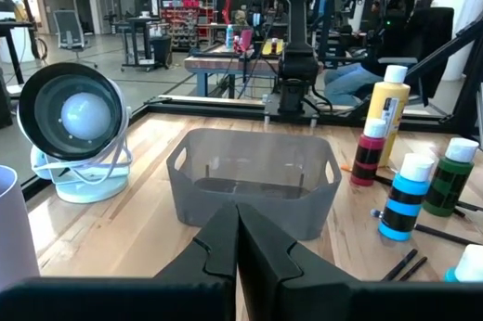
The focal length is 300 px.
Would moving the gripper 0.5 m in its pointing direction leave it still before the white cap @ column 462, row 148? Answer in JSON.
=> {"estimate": false}
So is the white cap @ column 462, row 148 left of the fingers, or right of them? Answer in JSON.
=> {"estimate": "right"}
